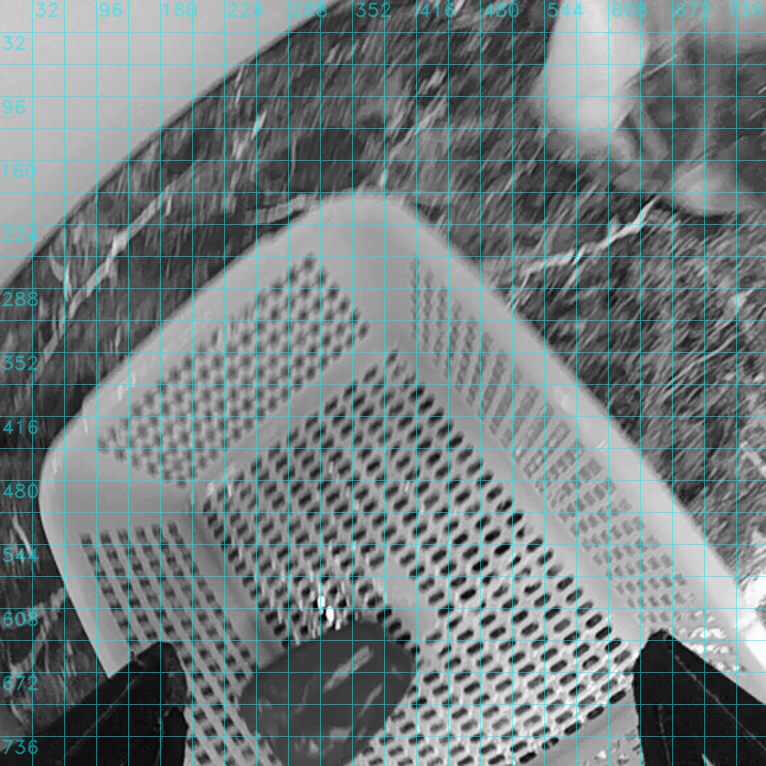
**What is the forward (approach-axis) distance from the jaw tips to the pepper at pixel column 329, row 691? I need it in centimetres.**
9.7

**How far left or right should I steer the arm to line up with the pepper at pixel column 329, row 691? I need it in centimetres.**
3.8 to the left

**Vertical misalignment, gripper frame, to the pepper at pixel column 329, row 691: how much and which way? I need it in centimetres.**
15.1 down

